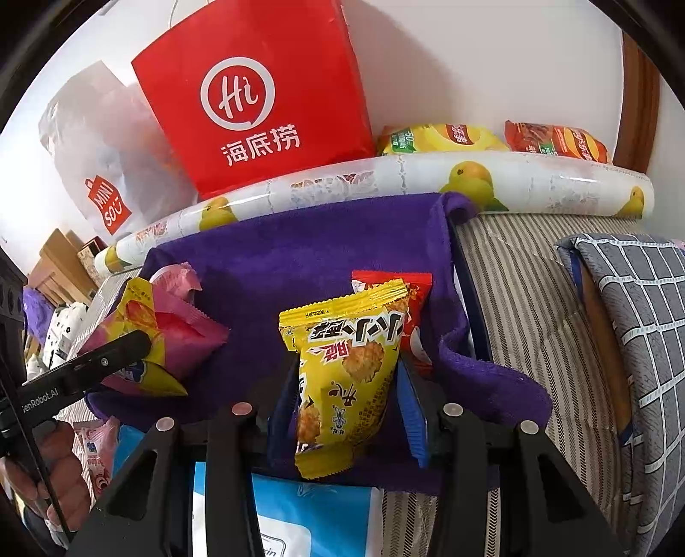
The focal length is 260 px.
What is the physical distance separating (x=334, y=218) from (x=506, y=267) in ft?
0.507

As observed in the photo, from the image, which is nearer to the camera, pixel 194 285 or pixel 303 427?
pixel 303 427

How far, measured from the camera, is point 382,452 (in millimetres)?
120

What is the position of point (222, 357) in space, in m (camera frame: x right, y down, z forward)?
(-0.098, 0.052, 0.185)

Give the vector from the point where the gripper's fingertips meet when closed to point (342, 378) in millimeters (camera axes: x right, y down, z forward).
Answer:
(-3, -3, -32)

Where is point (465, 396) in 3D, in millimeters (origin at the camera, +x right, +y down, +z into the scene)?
(56, 50, 110)

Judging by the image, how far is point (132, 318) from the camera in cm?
14.2

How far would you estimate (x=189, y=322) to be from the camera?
0.579ft

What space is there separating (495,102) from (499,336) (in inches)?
12.84

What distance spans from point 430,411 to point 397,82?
36.2 cm

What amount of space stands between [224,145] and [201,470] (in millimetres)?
294

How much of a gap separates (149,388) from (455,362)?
0.199m

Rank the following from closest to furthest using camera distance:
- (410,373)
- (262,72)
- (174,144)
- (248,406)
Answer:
(248,406)
(410,373)
(262,72)
(174,144)

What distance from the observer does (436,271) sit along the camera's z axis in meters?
0.175

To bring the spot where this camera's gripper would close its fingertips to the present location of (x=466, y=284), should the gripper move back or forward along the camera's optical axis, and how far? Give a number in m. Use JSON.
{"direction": "forward", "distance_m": 0.026}

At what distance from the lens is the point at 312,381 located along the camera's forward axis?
98 mm

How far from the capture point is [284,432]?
0.079 m

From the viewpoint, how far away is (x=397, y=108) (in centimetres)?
29.0

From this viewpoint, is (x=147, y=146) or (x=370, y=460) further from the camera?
(x=147, y=146)

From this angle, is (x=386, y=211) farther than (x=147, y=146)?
No

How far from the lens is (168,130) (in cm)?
21.2

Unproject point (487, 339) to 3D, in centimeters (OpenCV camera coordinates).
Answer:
(7.4, 2.6, 12.4)

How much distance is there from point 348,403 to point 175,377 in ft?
0.467

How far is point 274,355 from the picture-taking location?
17.8cm

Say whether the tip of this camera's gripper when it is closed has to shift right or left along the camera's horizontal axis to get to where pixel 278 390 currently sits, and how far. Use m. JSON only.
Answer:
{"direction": "left", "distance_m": 0.026}

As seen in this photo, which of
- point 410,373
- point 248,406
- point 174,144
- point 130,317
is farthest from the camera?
point 174,144

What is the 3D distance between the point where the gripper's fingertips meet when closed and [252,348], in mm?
92
